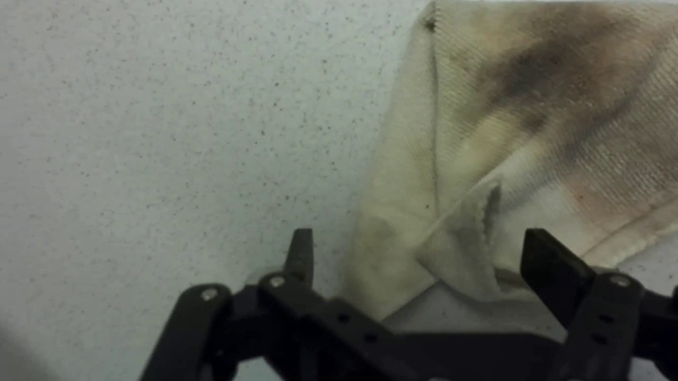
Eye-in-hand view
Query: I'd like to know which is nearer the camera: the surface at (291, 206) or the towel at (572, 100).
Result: The towel at (572, 100)
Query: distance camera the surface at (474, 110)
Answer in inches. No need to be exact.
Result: 7 inches
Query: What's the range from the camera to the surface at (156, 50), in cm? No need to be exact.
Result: 23 centimetres
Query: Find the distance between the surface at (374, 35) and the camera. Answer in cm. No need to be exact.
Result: 20 centimetres
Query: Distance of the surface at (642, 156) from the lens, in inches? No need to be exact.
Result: 7 inches
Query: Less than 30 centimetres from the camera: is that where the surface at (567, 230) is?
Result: Yes
